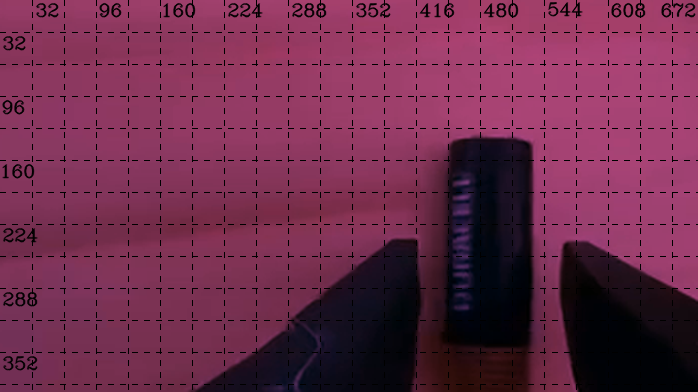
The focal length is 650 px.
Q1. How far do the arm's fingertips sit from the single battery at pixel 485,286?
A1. approx 1 centimetre

